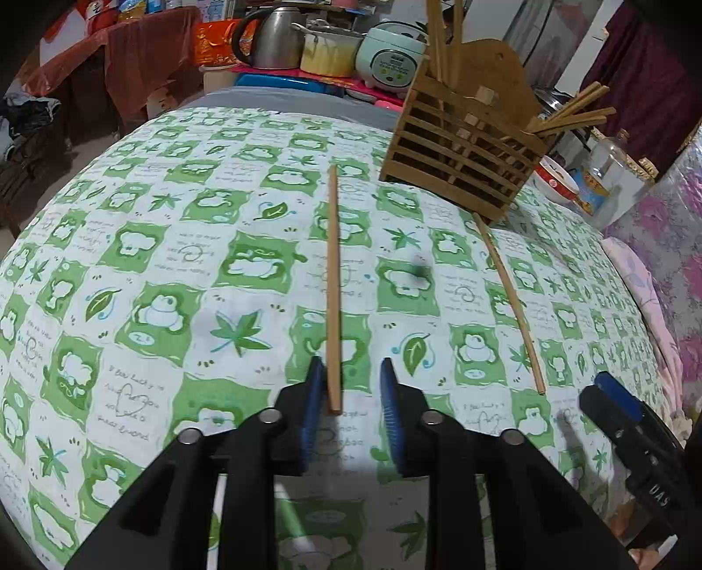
(1) What's farther from the viewpoint: the spot at (195,272) or the spot at (364,524)?
Solution: spot at (195,272)
(2) Is the spot at (457,178) further back in the scene than the spot at (382,235)?
Solution: Yes
(3) farther from camera: the spot at (574,271) or the spot at (573,313)?
Solution: spot at (574,271)
(4) What depth would a depth sensor at the camera report for the spot at (387,214)? Give it in centimetres.
Solution: 21.2
